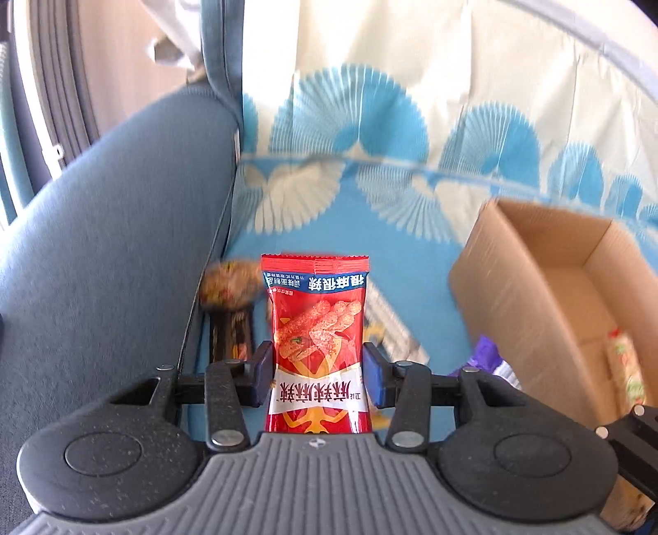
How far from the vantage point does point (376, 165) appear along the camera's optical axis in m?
0.478

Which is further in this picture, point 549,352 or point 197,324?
point 197,324

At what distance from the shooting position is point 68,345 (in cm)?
12.2

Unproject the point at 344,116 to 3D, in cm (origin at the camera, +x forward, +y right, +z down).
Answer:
(42.5, 3.9, -24.5)

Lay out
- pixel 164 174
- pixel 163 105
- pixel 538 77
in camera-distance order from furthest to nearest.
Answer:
pixel 538 77 > pixel 163 105 > pixel 164 174

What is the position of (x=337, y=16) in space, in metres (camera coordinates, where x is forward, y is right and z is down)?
(0.360, 0.030, -0.417)

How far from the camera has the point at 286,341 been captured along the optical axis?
0.148m

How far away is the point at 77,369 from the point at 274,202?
0.335 meters

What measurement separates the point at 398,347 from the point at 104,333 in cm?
25.9

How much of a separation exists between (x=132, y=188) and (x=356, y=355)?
22.0 centimetres

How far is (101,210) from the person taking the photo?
0.605 ft

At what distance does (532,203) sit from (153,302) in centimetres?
39.4

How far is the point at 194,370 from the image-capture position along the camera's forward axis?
10.76 inches

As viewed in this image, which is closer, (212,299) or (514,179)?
(212,299)

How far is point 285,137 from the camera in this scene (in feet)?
1.409

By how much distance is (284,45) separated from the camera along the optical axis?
0.374 meters

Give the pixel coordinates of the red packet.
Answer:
[317, 342]

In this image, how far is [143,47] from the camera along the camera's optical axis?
1.591ft
